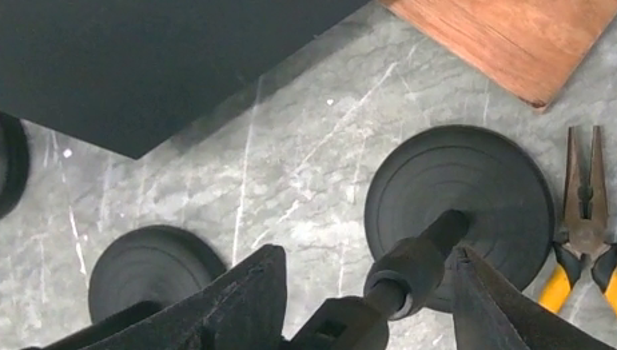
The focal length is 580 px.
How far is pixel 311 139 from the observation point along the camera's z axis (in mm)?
365

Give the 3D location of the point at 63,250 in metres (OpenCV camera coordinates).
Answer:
(-0.176, 0.055, 0.448)

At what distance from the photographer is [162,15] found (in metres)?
0.283

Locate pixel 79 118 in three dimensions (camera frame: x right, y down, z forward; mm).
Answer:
(-121, -30, 330)

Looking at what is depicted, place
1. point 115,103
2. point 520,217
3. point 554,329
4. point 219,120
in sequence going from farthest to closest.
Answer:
point 219,120
point 115,103
point 520,217
point 554,329

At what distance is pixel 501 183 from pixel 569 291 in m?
0.073

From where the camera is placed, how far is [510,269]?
31.1cm

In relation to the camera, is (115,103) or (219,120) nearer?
(115,103)

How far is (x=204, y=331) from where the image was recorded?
3.55 inches

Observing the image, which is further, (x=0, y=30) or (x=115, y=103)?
(x=115, y=103)

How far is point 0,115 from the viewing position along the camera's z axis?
1.446ft

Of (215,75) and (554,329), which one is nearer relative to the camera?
(554,329)

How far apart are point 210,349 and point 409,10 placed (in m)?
0.270

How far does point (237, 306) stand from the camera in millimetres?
105

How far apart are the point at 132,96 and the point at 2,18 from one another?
7.7cm

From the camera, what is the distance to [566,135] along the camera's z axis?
1.006 ft

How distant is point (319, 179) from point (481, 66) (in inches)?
4.77

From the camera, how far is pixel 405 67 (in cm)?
33.8

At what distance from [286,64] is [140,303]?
18.5 cm

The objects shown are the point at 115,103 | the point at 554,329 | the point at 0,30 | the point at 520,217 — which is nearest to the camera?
the point at 554,329

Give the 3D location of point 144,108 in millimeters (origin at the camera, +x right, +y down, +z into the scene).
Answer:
(-89, -37, 337)

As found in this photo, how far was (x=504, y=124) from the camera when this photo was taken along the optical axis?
1.047ft

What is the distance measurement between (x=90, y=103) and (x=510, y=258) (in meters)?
0.241
